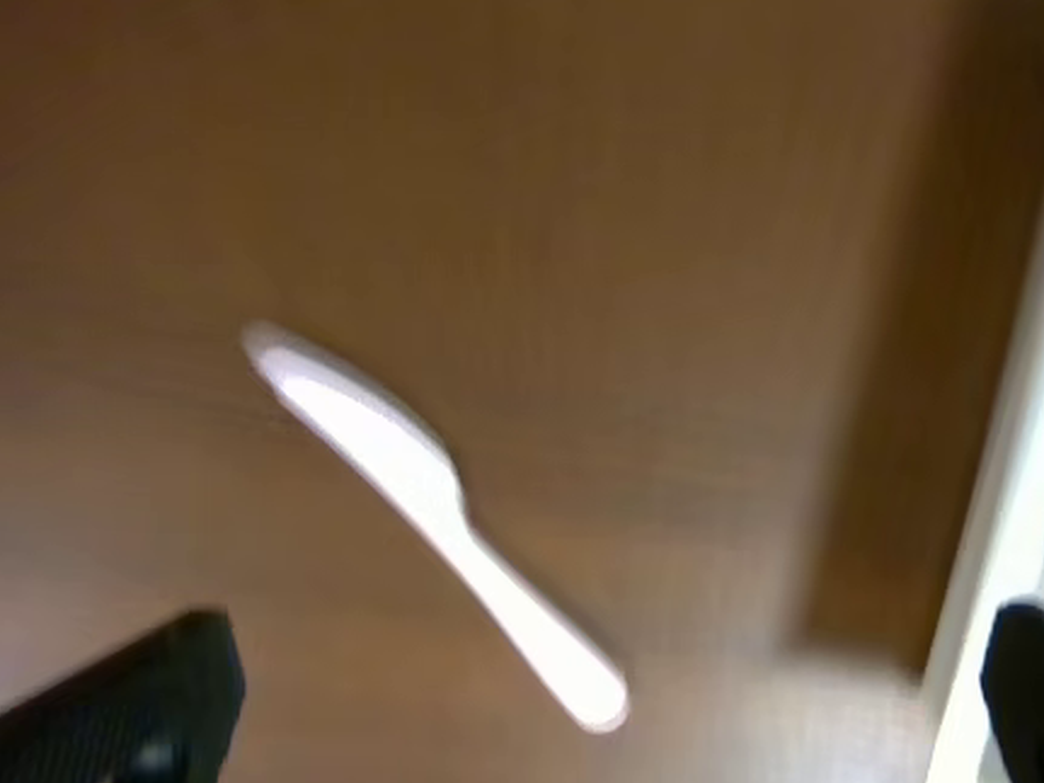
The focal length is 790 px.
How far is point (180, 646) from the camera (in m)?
0.083
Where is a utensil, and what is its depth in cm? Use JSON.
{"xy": [342, 406], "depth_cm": 29.1}
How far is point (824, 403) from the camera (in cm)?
32.5
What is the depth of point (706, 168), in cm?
31.0
